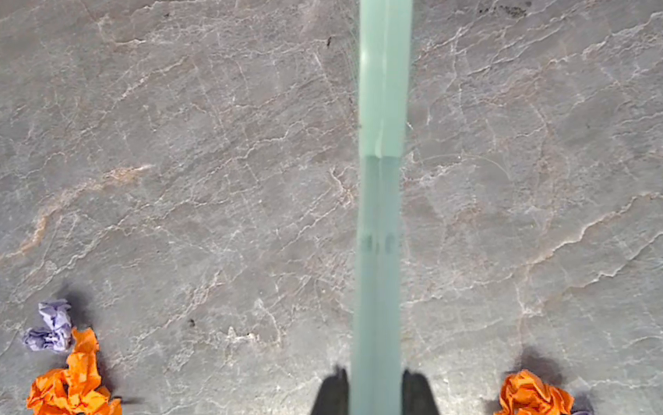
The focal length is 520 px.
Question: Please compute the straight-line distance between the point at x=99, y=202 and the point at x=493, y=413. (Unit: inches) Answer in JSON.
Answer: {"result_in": 10.9}

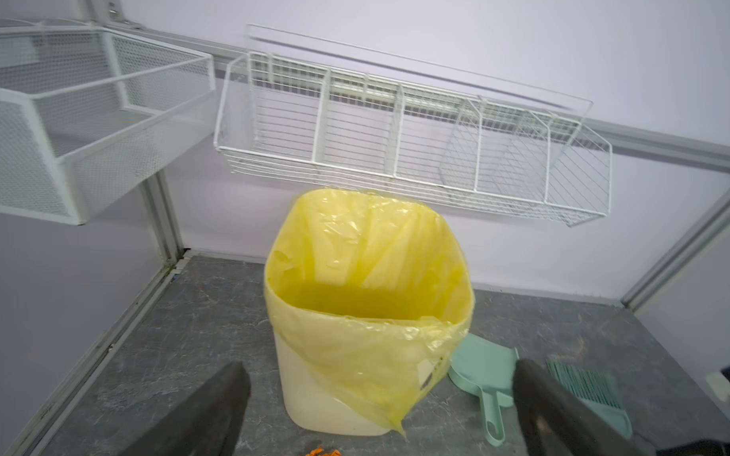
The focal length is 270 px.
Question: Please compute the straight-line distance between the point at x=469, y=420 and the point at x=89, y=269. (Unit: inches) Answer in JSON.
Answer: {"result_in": 25.5}

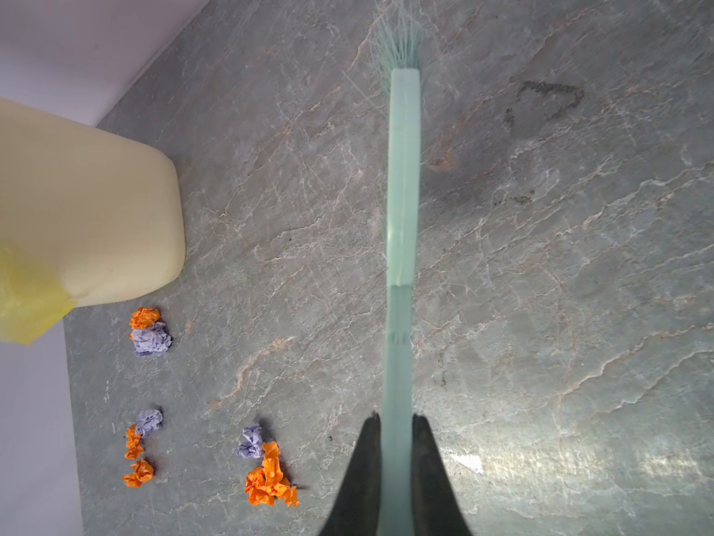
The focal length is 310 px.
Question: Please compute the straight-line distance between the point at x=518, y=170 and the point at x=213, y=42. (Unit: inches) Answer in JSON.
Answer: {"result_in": 15.8}

